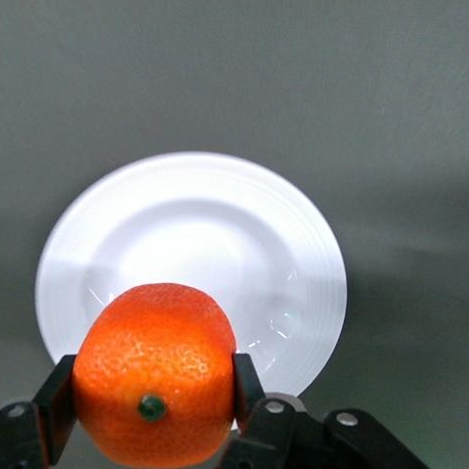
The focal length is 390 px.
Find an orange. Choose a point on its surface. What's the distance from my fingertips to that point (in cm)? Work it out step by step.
Where the fingertips would meet: pixel (157, 388), depth ≈ 16.4 cm
Orange: pixel (155, 390), depth ≈ 12.8 cm
Forward = object depth − fingertip depth = 12.8 − 16.4 = -3.6 cm
Right of the fingertips ≈ 0.2 cm
Down from the fingertips ≈ -1.3 cm
Total distance = √(forward² + right² + down²) = √((-3.6)² + 0.2² + (-1.3)²) = 3.8 cm
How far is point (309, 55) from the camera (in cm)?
26.3
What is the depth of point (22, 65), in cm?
25.9
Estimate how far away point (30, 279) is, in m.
0.305
